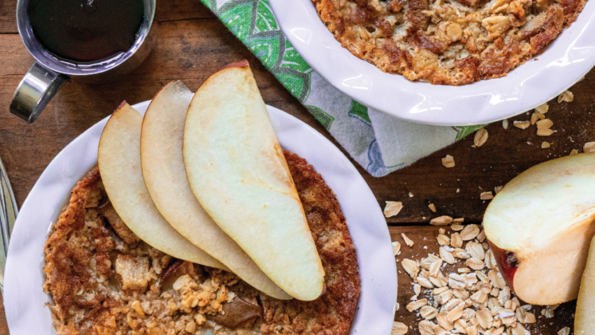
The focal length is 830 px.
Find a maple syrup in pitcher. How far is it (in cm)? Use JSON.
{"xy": [86, 9], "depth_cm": 31.7}
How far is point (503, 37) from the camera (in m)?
0.299
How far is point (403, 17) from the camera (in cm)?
30.3
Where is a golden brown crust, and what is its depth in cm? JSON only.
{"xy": [193, 321], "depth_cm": 30.1}
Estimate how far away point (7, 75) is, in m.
0.336
